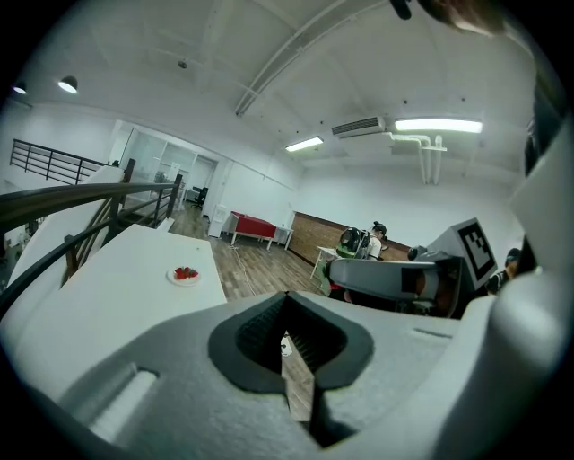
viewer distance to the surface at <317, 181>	428.6 cm
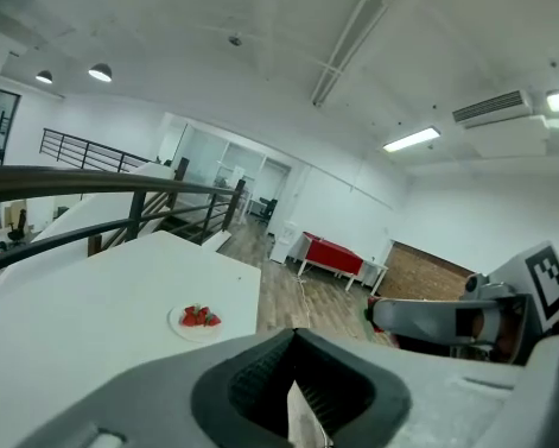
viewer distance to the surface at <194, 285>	59.0 cm
